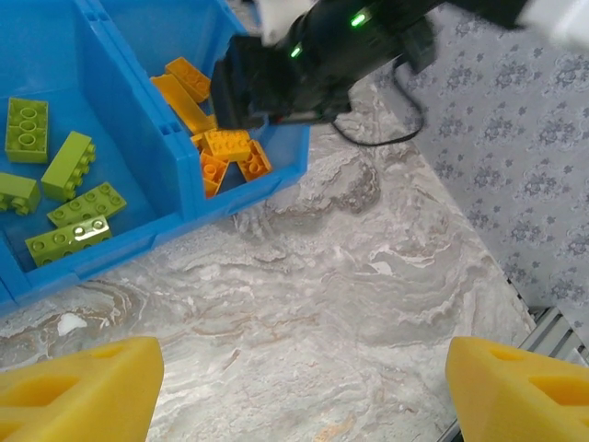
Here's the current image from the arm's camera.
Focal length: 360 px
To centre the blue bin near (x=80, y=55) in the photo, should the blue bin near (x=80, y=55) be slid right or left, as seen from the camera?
right

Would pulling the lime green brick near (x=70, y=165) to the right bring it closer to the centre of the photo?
yes

